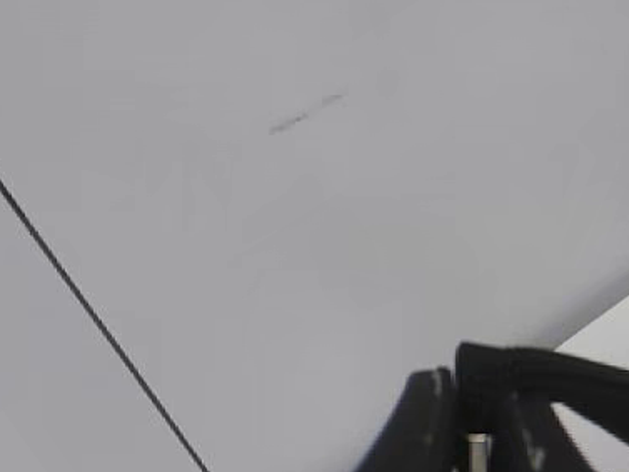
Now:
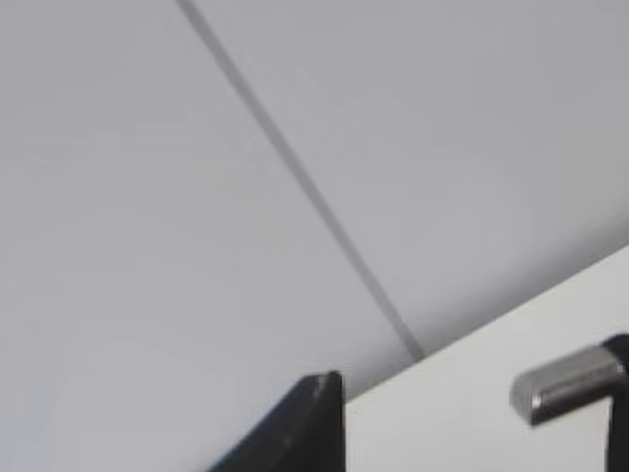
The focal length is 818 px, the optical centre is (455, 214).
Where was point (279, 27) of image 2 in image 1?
[90, 255]
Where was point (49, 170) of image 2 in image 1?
out of view
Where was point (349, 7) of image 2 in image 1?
[165, 231]
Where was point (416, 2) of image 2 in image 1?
[233, 222]
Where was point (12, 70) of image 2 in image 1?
out of view
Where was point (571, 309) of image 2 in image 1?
out of view
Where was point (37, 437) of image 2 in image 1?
out of view
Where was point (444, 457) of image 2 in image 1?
out of view
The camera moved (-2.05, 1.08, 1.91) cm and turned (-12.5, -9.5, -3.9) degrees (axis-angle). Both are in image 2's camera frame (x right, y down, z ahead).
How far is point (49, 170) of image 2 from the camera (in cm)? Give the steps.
Match in image 1: out of view, so can't triangulate
Depth ≈ 38.4 cm
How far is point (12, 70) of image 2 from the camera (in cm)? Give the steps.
Match in image 1: out of view, so can't triangulate
Depth ≈ 35.6 cm
